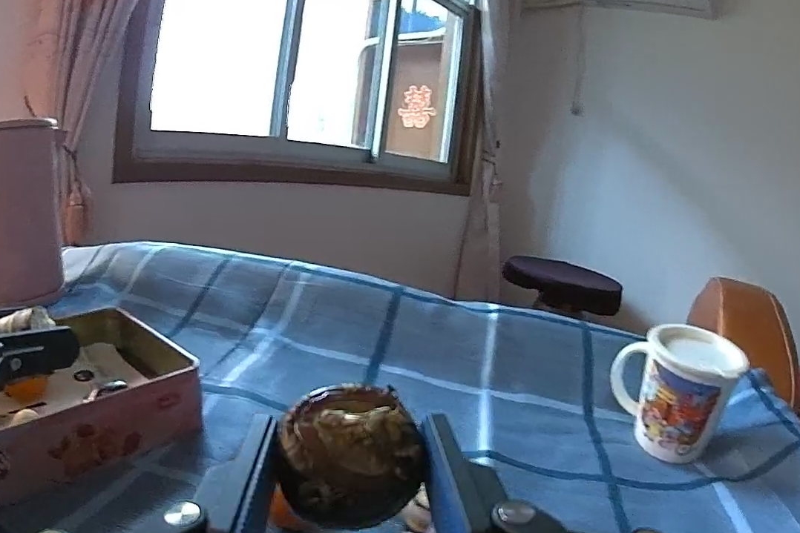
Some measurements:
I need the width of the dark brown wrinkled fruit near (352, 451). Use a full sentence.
The true width of the dark brown wrinkled fruit near (352, 451) is 3.6 centimeters.
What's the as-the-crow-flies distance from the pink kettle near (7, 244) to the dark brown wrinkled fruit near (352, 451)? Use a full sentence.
distance from the pink kettle near (7, 244) to the dark brown wrinkled fruit near (352, 451) is roughly 51.8 centimeters
